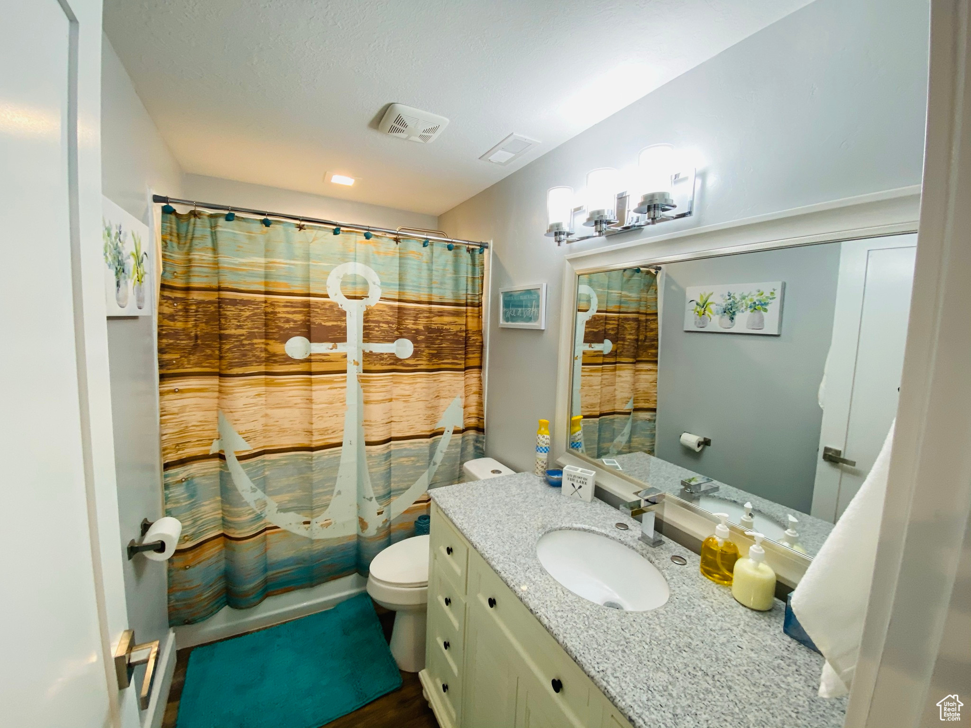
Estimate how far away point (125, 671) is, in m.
0.578
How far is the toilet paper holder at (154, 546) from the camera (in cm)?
120.2
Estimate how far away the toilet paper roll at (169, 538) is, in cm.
121.8
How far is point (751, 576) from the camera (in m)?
0.929
